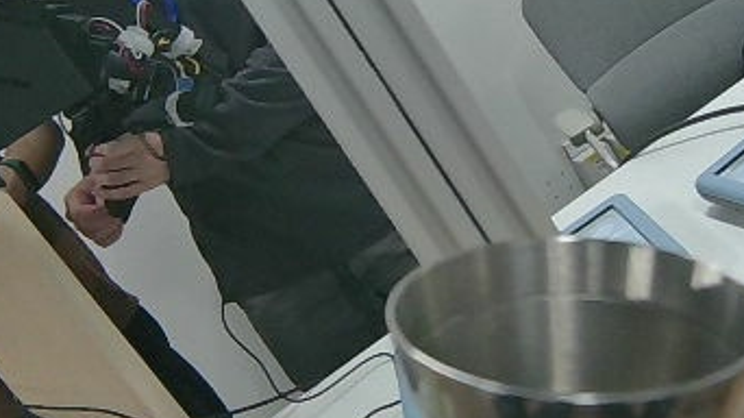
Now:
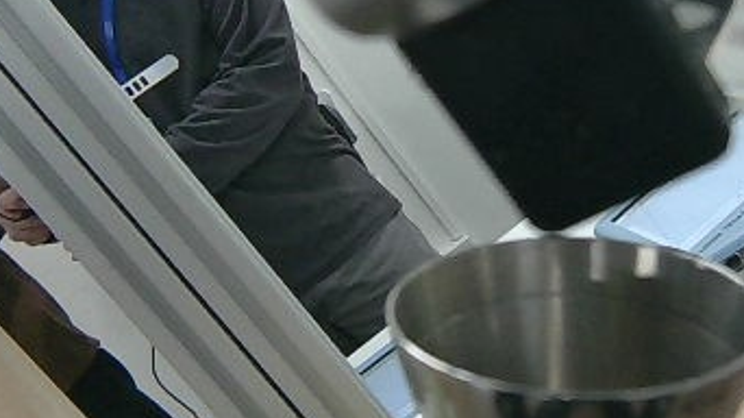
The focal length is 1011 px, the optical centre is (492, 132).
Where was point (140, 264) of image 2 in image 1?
[372, 113]
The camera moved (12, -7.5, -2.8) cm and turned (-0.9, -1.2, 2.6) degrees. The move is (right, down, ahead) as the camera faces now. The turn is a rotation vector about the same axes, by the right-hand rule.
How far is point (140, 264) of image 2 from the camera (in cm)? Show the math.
Same point in image 1: (372, 113)
Lens distortion: small
With the camera's turn undone = (372, 113) rotated by (0.9, 1.2, -2.6) degrees = (392, 102)
Parallax in x = 392 - 140 = 252 px
Pixels from centre = 392 - 492 = -100 px
Depth = (focal length * move right - pixels from centre * move ahead) / parallax = (1011 * 12 - (-100) * (-2.8)) / 252 = (12132 - 280) / 252 = 11852 / 252 = 47.0 cm
